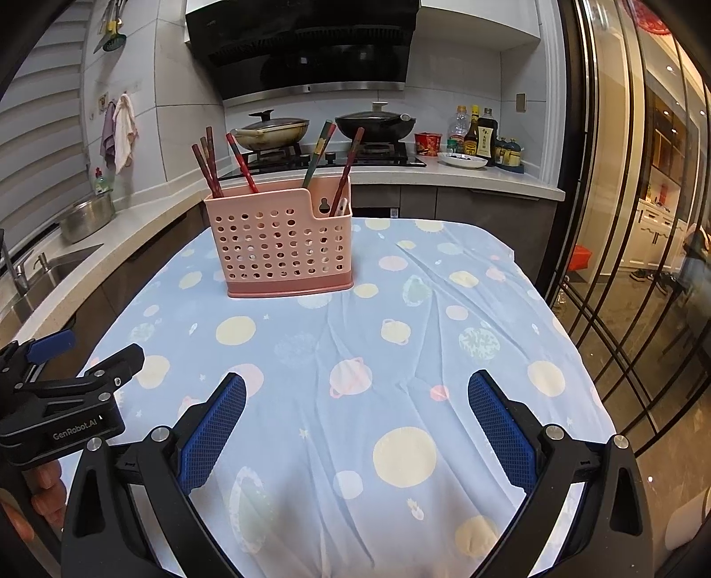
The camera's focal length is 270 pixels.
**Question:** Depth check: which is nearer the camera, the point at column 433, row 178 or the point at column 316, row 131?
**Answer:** the point at column 433, row 178

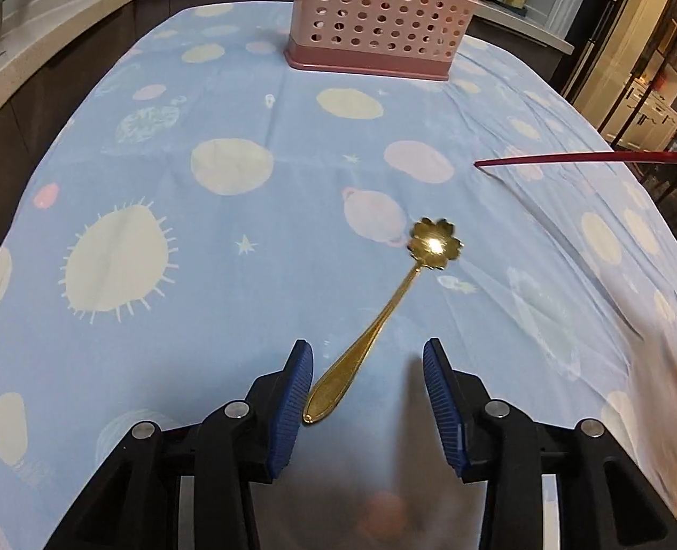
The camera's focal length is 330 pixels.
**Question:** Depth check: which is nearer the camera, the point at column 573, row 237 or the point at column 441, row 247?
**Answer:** the point at column 441, row 247

